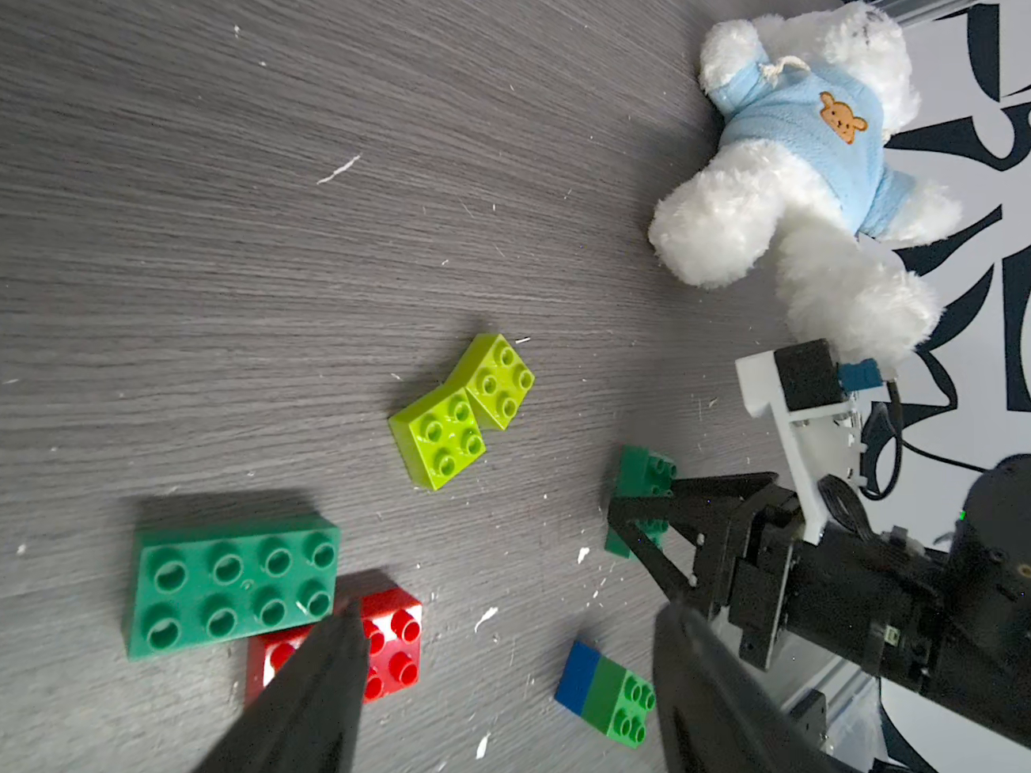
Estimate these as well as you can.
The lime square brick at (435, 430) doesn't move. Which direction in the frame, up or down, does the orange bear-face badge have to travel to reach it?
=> Down.
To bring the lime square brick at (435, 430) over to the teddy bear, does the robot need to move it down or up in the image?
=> Up.
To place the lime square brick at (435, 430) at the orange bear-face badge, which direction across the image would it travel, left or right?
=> Right.
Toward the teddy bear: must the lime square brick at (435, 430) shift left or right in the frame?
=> Right.
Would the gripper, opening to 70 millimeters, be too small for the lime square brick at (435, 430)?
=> No.
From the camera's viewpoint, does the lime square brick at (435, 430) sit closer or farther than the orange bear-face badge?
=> Closer.
